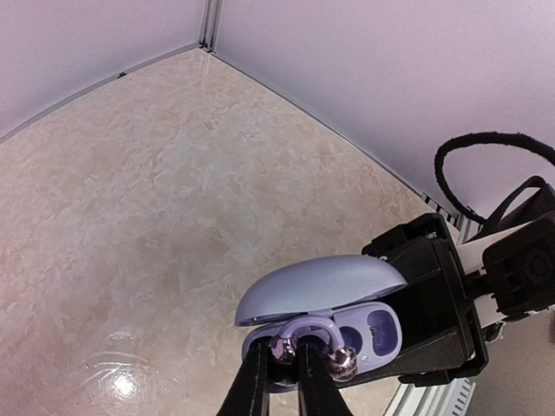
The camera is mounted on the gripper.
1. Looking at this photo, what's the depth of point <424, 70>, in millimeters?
467 mm
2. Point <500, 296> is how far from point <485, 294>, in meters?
0.028 m
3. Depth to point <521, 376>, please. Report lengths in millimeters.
358 mm
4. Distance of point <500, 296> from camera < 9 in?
yes
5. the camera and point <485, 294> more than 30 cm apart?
no
